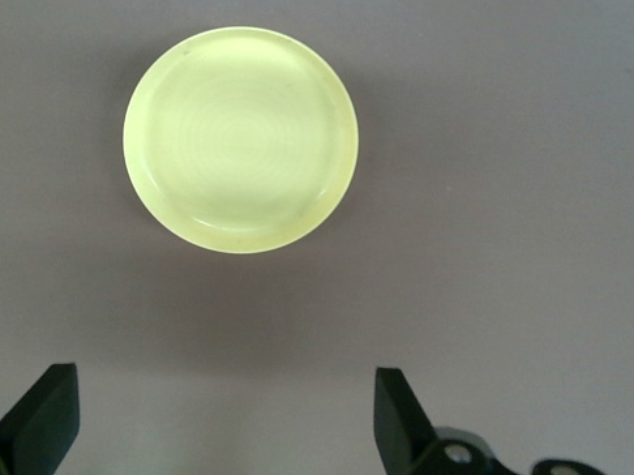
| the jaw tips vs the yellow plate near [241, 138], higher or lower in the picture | Lower. |
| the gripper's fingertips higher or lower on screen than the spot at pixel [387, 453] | Higher. |
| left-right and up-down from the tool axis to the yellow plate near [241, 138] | 0.5 cm to the left / 7.5 cm up. |
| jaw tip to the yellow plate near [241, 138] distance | 27.0 cm. |
